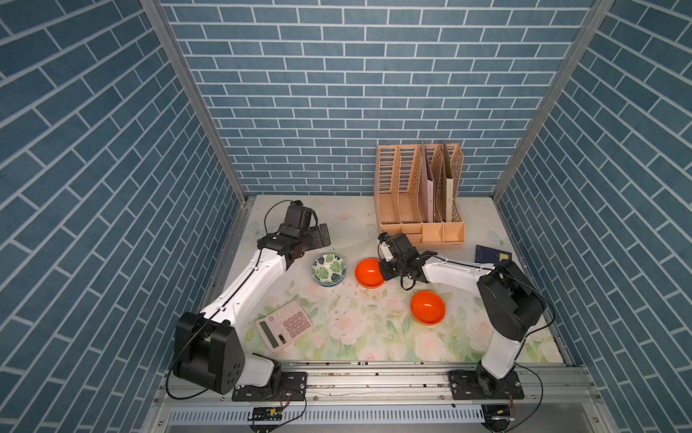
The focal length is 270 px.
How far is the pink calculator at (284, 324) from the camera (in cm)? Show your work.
True size: about 11.2 cm
Opposite edges: (276, 309), (293, 340)
Size in pixels = sqrt((293 - 276)^2 + (340 - 309)^2) = 35 px
Depth = focal length * true size / size in pixels = 270 * 11.2 / 35 = 86.4 cm
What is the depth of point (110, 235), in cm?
59.1
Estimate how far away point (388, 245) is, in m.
0.777
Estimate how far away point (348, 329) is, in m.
0.858
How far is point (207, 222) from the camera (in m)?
0.982
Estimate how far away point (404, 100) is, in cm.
92.1
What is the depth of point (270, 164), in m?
1.125
